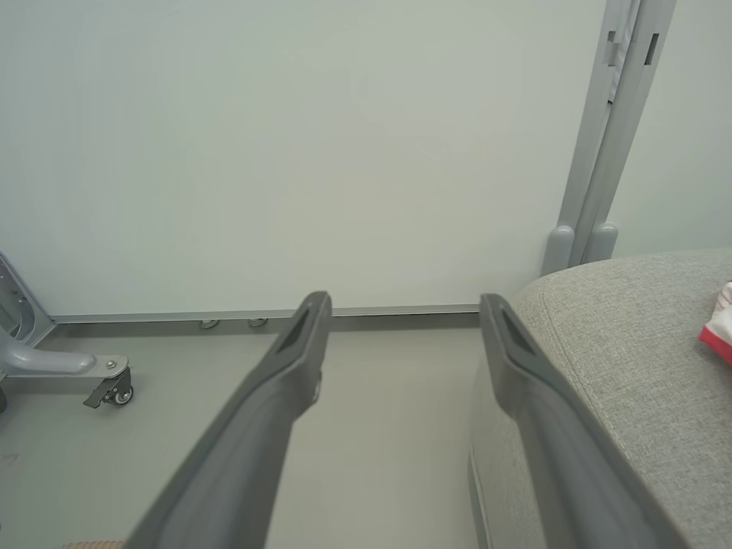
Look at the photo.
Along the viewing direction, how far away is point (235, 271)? 650 millimeters
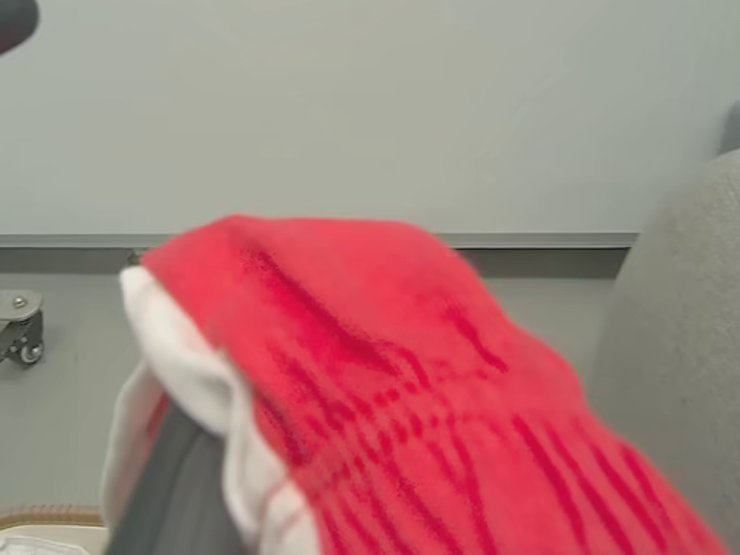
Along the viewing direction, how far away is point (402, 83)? 670 millimeters
